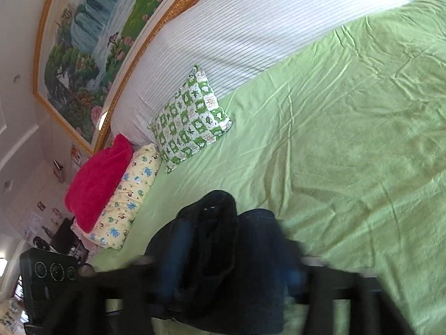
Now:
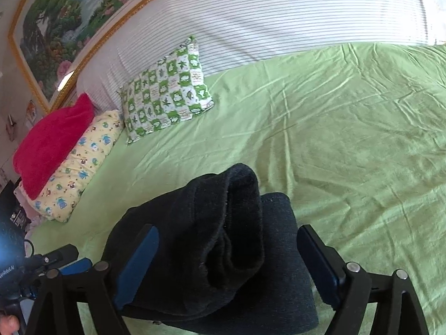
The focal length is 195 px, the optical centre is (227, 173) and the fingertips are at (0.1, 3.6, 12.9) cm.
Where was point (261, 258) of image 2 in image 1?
[230, 267]
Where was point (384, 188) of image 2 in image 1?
[374, 186]
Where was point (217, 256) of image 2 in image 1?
[194, 266]
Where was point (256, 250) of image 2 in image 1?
[227, 261]
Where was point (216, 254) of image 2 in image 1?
[193, 265]
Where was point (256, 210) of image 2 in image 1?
[233, 227]
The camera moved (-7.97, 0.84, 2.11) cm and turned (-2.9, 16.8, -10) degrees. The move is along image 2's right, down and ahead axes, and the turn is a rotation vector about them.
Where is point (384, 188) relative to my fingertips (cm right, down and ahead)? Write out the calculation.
Match in image 1: (374, 186)
Lens distortion: too large to triangulate
Estimated depth ≈ 15.4 cm
Right of the camera ≈ 16.5 cm
Down from the camera ≈ 1.6 cm
Offset = (right, down, depth) - fingertips = (16.5, 1.6, 15.4) - (0.1, 3.6, 12.9) = (16.4, -2.0, 2.5) cm
Would closing now pinch that exact spot? no
